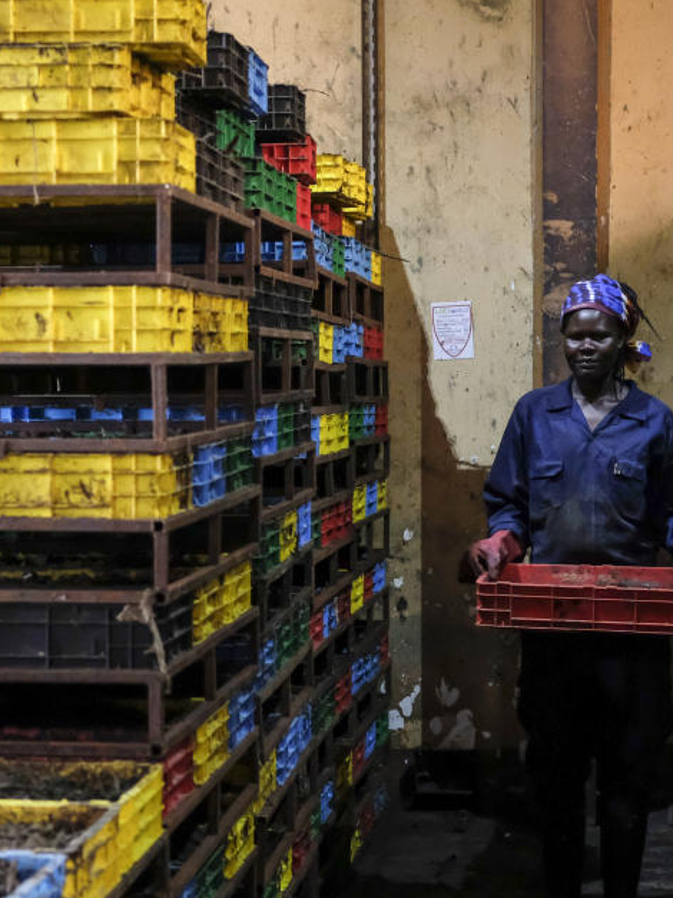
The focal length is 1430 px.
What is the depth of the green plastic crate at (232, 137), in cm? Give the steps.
Endpoints: (235, 112), (236, 157)
Actual size ≈ 21.8 cm
Size in the image = sqrt((236 - 235)^2 + (157 - 112)^2) = 45 px
Depth = focal length * actual size / size in the image = 1430 * 21.8 / 45 = 692.8 cm
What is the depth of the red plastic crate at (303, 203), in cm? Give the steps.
Endpoints: (303, 183), (303, 229)
Actual size ≈ 23.0 cm
Size in the image = 229 - 183 = 46 px
Depth = focal length * actual size / size in the image = 1430 * 23.0 / 46 = 715.0 cm
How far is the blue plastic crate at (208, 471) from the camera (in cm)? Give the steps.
Endpoints: (208, 444), (208, 503)
Actual size ≈ 20.9 cm
Size in the image = 503 - 444 = 59 px
Depth = focal length * actual size / size in the image = 1430 * 20.9 / 59 = 506.6 cm
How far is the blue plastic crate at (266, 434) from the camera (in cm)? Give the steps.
Endpoints: (265, 406), (265, 456)
Actual size ≈ 21.3 cm
Size in the image = 456 - 406 = 50 px
Depth = focal length * actual size / size in the image = 1430 * 21.3 / 50 = 609.2 cm
